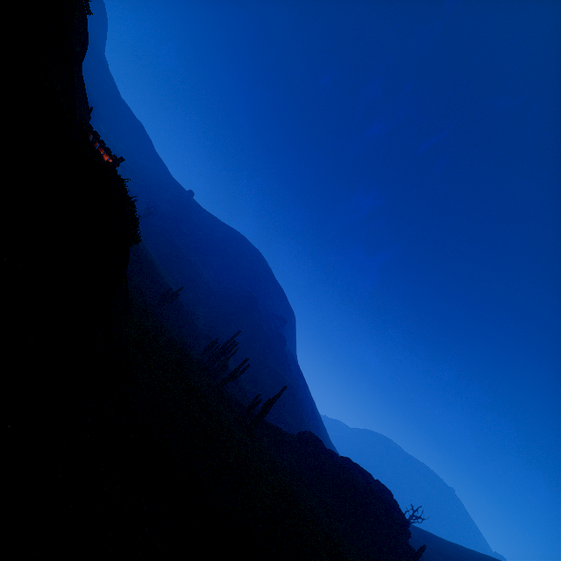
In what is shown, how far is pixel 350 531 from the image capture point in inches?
850

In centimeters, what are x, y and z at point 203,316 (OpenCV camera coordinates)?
(-1716, 814, 6275)

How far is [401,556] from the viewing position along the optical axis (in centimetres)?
2380

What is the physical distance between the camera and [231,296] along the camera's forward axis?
78750 mm

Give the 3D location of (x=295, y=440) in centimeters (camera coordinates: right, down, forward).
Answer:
(165, 1721, 3017)

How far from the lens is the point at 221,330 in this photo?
63.2 m

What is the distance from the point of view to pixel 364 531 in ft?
72.0

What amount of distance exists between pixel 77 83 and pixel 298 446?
33016 mm

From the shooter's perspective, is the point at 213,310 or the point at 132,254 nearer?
the point at 132,254

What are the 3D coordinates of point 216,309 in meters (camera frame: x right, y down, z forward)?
(-15.79, 7.20, 68.75)

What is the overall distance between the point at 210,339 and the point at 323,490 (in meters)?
30.1

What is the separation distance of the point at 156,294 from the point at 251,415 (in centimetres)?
2241

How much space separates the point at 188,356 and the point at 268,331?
192 ft

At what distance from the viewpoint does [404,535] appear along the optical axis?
82.0 ft

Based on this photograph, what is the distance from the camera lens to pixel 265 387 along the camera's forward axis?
194 ft

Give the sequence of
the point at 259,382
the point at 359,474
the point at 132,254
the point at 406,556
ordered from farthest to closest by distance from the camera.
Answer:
the point at 259,382, the point at 132,254, the point at 359,474, the point at 406,556

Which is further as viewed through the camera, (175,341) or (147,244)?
(147,244)

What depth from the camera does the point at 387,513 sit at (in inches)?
949

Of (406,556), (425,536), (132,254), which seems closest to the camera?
(406,556)

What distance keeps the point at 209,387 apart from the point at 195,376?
3.13 metres

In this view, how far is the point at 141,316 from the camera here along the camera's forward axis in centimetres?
1958

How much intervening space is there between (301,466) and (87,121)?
30.4 meters

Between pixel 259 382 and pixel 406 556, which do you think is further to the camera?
pixel 259 382
